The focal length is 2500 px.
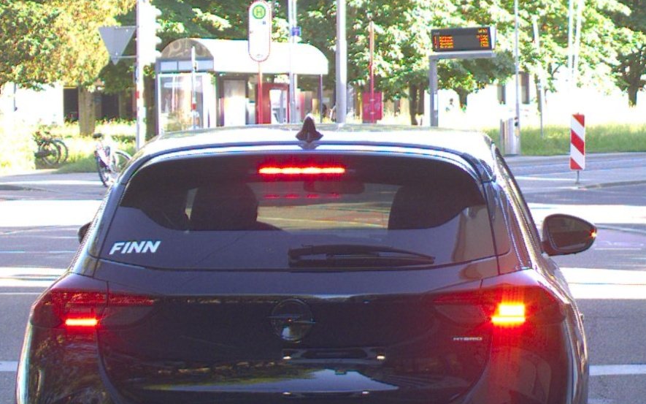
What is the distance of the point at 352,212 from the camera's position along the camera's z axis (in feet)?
23.8

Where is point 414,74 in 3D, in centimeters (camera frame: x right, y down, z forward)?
(280, -385, 7586)

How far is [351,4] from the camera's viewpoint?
7580 centimetres

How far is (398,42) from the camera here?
76417 millimetres

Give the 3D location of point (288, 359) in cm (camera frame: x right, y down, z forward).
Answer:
(-10, 44, 701)

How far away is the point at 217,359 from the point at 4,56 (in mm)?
58841

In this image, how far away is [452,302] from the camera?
702cm

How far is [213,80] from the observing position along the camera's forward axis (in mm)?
59463

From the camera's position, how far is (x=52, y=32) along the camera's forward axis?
6360 centimetres

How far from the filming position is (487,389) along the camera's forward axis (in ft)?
22.9

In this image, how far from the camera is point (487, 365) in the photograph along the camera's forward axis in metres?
6.99

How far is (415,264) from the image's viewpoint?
7027mm

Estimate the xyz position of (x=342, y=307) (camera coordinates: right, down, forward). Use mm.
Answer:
(56, 291, 6960)
